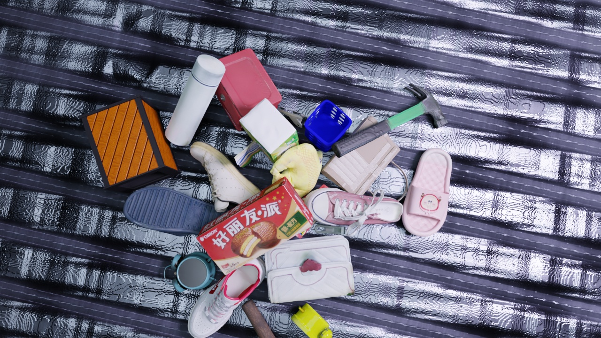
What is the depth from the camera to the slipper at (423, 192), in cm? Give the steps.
Edge pixels: (435, 148), (421, 236)
Real size across the view ~ 21.6 cm
Size in the image = sqrt((435 - 421)**2 + (236 - 148)**2) = 89 px
Focal length ~ 430 px
Distance = focal length * real size / size in the image = 430 * 21.6 / 89 = 104.4 cm
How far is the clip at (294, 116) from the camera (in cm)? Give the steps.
Edge pixels: (277, 108), (304, 125)
Real size across the view ~ 7.6 cm
Size in the image = sqrt((304 - 277)**2 + (125 - 108)**2) = 32 px
Distance = focal length * real size / size in the image = 430 * 7.6 / 32 = 102.1 cm
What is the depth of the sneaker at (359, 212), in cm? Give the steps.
Edge pixels: (304, 202), (402, 209)
Real size across the view ~ 22.5 cm
Size in the image = sqrt((402 - 304)**2 + (209 - 202)**2) = 98 px
Distance = focal length * real size / size in the image = 430 * 22.5 / 98 = 98.7 cm
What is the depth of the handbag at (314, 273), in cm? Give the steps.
Edge pixels: (266, 274), (352, 264)
Real size across the view ~ 20.1 cm
Size in the image = sqrt((352 - 266)**2 + (274 - 264)**2) = 87 px
Distance = focal length * real size / size in the image = 430 * 20.1 / 87 = 99.3 cm
